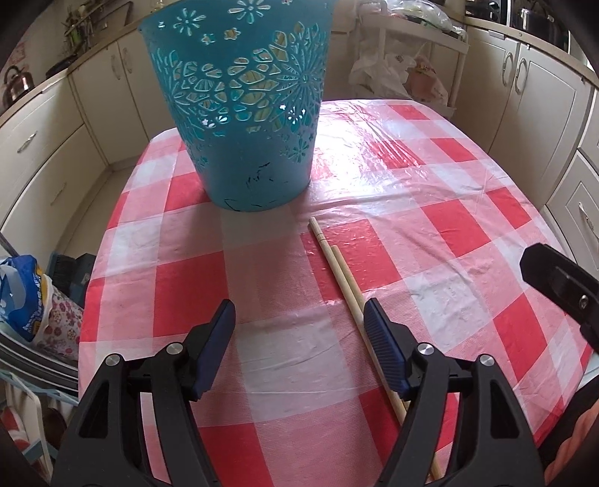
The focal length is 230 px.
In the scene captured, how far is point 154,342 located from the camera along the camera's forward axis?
114mm

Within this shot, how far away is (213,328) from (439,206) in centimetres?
20.2

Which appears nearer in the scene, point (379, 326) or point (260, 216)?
point (379, 326)

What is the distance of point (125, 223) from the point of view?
177 millimetres

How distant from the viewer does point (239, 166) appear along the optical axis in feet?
0.467

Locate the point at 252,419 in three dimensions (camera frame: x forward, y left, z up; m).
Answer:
(0.092, 0.023, -0.090)

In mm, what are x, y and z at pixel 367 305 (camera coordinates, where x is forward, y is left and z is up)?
(113, -36, -32)

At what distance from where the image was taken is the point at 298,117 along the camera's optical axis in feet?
0.426

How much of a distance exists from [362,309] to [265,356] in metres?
0.062

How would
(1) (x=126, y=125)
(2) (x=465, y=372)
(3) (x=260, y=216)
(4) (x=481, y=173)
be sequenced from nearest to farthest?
(2) (x=465, y=372), (3) (x=260, y=216), (4) (x=481, y=173), (1) (x=126, y=125)

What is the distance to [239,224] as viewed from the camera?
0.568 ft

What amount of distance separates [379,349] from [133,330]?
149 millimetres

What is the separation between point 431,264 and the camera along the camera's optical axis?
14.6 cm

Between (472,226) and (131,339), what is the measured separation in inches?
11.24

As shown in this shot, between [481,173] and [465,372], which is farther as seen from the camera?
[481,173]

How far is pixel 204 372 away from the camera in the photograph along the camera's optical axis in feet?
0.235

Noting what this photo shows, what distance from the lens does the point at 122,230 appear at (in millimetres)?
172
